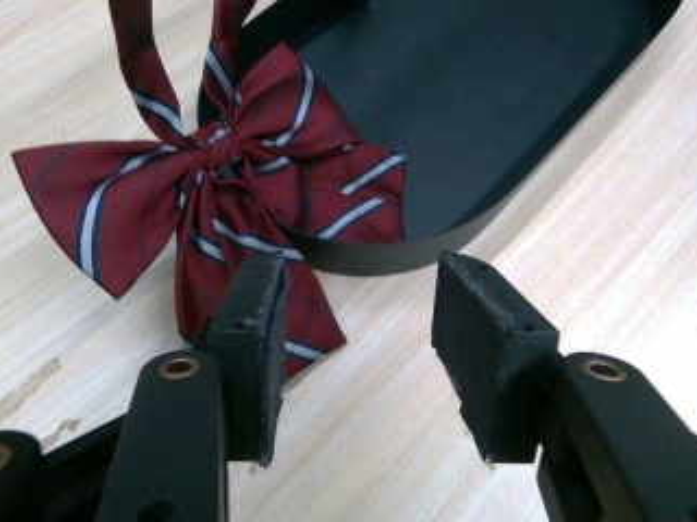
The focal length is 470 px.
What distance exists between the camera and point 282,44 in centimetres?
20.9

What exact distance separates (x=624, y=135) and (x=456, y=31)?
4.26 inches

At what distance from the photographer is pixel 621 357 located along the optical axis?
0.655 feet

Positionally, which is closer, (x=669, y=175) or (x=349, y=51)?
(x=669, y=175)

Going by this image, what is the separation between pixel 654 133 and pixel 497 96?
0.268ft

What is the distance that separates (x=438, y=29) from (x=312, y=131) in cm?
12.9

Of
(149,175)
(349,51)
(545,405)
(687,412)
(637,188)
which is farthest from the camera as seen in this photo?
(349,51)

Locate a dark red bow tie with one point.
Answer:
[218,185]

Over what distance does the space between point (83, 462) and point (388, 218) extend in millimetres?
167

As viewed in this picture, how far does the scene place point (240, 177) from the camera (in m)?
0.186

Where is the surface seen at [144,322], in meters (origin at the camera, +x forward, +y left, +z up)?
(0.197, 0.087, -0.027)

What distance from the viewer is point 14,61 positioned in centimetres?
26.3

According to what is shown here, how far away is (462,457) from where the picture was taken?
180 millimetres

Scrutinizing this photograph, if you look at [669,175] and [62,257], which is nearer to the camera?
[62,257]

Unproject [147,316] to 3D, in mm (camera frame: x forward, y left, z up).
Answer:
(198, 87, -24)

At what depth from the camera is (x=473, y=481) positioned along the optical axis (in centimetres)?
17.6

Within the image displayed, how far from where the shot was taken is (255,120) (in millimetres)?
189

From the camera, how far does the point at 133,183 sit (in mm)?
159
